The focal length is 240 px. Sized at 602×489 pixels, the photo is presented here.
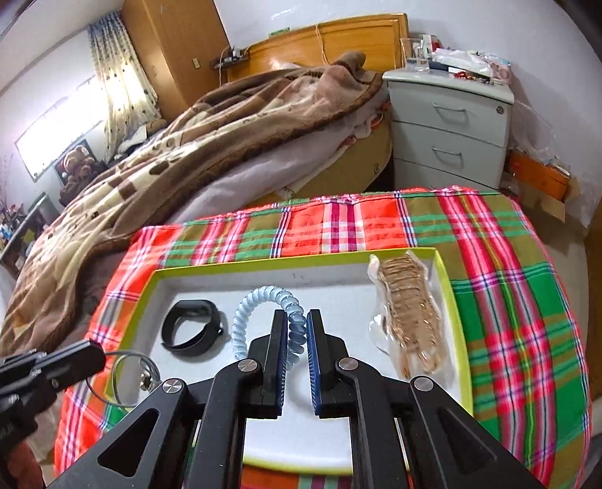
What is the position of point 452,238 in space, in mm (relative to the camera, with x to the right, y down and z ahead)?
(151, -7, 208)

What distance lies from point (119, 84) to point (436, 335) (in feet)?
9.081

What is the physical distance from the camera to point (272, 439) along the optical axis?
126 millimetres

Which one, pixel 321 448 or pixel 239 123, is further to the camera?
pixel 239 123

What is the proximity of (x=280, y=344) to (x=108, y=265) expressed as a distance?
490 millimetres

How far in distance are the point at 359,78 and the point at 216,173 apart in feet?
1.897

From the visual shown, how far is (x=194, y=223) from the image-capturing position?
1.073ft

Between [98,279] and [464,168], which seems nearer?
[98,279]

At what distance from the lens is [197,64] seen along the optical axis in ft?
4.528

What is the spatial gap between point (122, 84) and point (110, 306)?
251.7 centimetres

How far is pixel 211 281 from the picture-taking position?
22.6 cm

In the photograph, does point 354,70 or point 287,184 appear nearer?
point 287,184

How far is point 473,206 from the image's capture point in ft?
0.756

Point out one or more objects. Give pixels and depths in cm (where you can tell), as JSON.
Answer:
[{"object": "tray", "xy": [447, 292], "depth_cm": 14.7}, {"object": "pale blue coil bracelet", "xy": [257, 307]}, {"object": "brown blanket", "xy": [178, 157]}, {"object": "thin wire ring", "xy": [132, 380]}, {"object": "black wristband", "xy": [193, 331]}]

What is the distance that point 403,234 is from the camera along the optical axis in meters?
0.225

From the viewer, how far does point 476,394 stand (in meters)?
0.112

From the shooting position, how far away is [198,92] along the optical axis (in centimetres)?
150.1

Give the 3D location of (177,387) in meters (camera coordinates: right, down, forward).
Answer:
(-0.039, 0.045, 0.060)
